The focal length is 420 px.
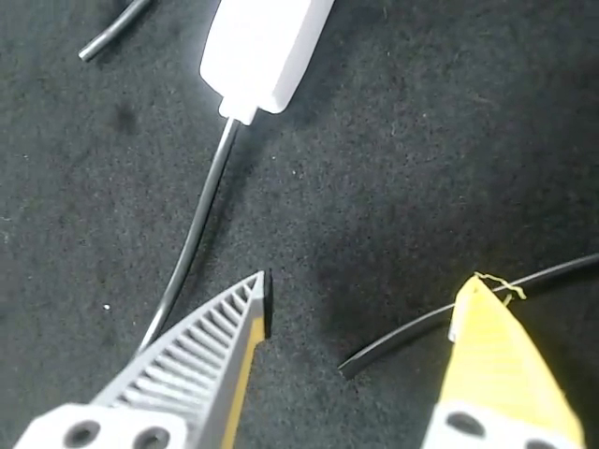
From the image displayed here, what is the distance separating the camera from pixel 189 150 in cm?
15.9

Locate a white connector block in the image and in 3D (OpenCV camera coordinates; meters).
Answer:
[267,42], at (-0.007, -0.054, 0.130)

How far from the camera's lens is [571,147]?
11.9 centimetres

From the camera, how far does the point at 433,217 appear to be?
0.13 metres

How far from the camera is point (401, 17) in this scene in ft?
0.45

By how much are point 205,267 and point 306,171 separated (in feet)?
0.16

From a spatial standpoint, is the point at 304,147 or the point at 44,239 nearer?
the point at 304,147

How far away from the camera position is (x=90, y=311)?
0.17 meters

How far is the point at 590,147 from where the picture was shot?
11.7cm

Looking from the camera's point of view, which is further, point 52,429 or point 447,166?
point 447,166

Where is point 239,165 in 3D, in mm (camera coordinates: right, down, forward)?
(-18, -19, 152)

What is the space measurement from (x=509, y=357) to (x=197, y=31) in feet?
0.49

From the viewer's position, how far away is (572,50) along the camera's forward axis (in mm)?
121

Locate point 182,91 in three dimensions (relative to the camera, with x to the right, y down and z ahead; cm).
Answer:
(-4.1, -4.9, 16.3)

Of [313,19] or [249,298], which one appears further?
[313,19]

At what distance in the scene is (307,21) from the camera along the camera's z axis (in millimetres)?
132

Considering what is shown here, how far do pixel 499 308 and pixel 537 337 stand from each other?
24 millimetres

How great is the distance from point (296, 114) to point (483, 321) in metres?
0.09
